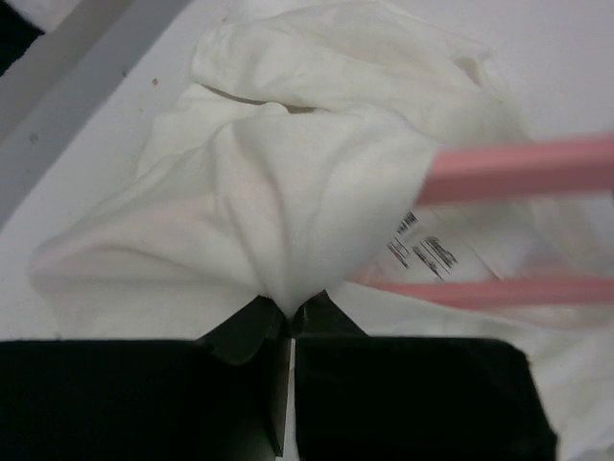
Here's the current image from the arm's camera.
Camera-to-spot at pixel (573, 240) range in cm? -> 23.0 centimeters
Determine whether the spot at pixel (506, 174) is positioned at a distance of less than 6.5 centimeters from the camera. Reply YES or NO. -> NO
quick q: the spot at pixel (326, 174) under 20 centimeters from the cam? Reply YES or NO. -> YES
